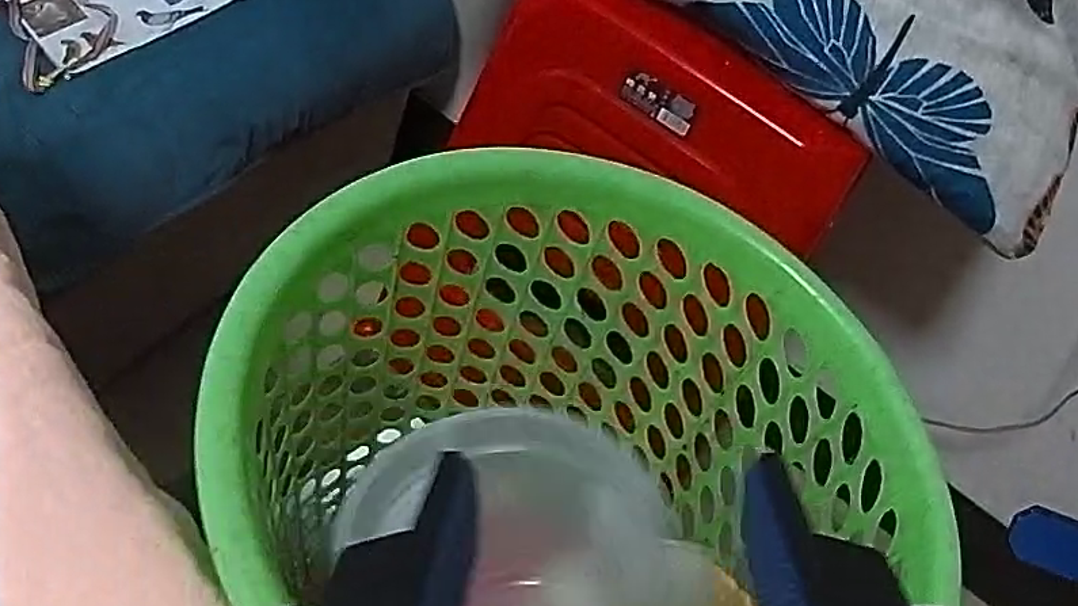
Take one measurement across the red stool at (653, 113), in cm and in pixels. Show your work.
Physical size ~ 28.0 cm
Edge pixels: (493, 45), (845, 196)
Size in the image = sqrt((845 - 493)**2 + (196 - 45)**2) = 383 px
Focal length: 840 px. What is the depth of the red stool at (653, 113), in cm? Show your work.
Depth = focal length * physical size / size in the image = 840 * 28.0 / 383 = 61.4 cm
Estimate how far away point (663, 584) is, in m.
0.302
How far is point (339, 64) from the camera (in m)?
0.850
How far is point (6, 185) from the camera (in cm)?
58.4
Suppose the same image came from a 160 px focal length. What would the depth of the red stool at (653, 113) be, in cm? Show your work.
Depth = focal length * physical size / size in the image = 160 * 28.0 / 383 = 11.7 cm
